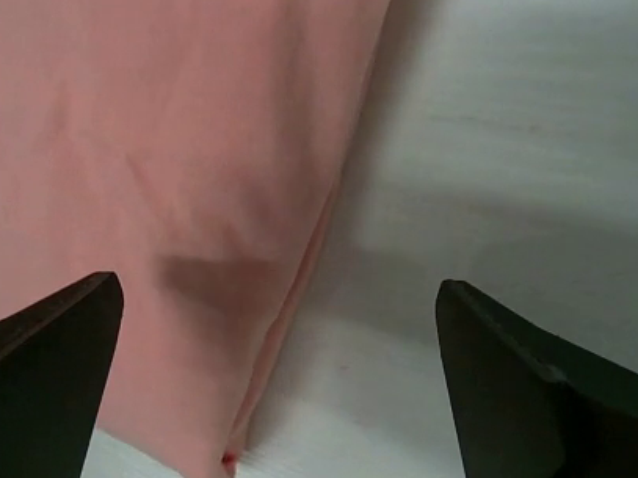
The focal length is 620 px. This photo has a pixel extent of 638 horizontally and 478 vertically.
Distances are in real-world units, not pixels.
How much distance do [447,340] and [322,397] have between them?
0.085 m

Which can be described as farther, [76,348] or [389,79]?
[389,79]

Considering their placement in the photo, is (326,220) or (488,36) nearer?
(488,36)

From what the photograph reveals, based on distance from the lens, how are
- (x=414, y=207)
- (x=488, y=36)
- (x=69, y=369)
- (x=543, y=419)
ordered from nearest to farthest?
(x=543, y=419) → (x=69, y=369) → (x=488, y=36) → (x=414, y=207)

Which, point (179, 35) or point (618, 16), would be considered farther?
point (179, 35)

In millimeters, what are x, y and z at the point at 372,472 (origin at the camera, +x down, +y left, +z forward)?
(82, -19, 219)

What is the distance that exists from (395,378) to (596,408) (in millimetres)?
126

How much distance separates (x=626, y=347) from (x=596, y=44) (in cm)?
7.5

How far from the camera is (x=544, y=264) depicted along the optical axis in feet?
0.521

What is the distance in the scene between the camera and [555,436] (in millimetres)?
84

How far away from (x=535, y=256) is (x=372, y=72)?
0.064 metres

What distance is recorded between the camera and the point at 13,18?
219 mm

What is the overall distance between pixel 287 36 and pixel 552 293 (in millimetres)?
97

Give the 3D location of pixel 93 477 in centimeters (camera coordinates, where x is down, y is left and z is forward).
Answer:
(12.8, 12.1, 32.6)

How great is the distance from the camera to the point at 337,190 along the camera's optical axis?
0.180m

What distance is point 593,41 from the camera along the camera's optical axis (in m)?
0.134

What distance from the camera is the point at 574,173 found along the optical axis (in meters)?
0.147

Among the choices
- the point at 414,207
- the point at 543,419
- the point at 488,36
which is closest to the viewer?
the point at 543,419

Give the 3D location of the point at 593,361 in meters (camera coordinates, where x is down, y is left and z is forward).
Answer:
(0.019, -0.042, 0.095)

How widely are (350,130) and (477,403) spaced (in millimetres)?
79

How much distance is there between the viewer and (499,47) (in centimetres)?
14.4

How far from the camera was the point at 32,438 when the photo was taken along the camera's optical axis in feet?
0.339

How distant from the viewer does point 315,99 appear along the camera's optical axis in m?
0.165
